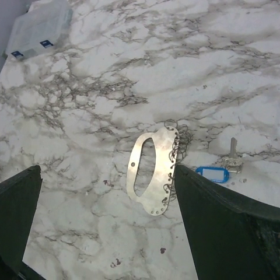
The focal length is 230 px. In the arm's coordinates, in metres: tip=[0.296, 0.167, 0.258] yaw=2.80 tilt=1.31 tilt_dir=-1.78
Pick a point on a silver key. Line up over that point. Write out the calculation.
Silver key: pixel (232, 150)
Where the gripper would land: (187, 209)
Gap right in the image ≈ 0.078 m
Gap up in the image ≈ 0.079 m
Image right, in the arm's axes = (cos(yaw), sin(yaw)) = (cos(2.80), sin(2.80)) = (-0.942, 0.335)
Image up, in the arm's axes = (-sin(yaw), cos(yaw)) = (-0.335, -0.942)
Move = gap right × image right + gap up × image up = 0.078 × (-0.942, 0.335) + 0.079 × (-0.335, -0.942) = (-0.100, -0.048) m
Goal = tip + move = (0.296, 0.167) + (-0.100, -0.048) = (0.196, 0.119) m
Length of the move = √((-0.100)² + (-0.048)²) = 0.111 m
Lined up already (within 0.02 m)? 0.111 ≥ 0.02, so no
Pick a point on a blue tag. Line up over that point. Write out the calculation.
Blue tag: pixel (213, 173)
Where the gripper would land: (187, 209)
Gap right in the image ≈ 0.046 m
Gap up in the image ≈ 0.048 m
Image right, in the arm's axes = (cos(yaw), sin(yaw)) = (cos(2.80), sin(2.80)) = (-0.942, 0.335)
Image up, in the arm's axes = (-sin(yaw), cos(yaw)) = (-0.335, -0.942)
Move = gap right × image right + gap up × image up = 0.046 × (-0.942, 0.335) + 0.048 × (-0.335, -0.942) = (-0.059, -0.030) m
Goal = tip + move = (0.296, 0.167) + (-0.059, -0.030) = (0.237, 0.137) m
Length of the move = √((-0.059)² + (-0.030)²) = 0.066 m
Lined up already (within 0.02 m)? 0.066 ≥ 0.02, so no
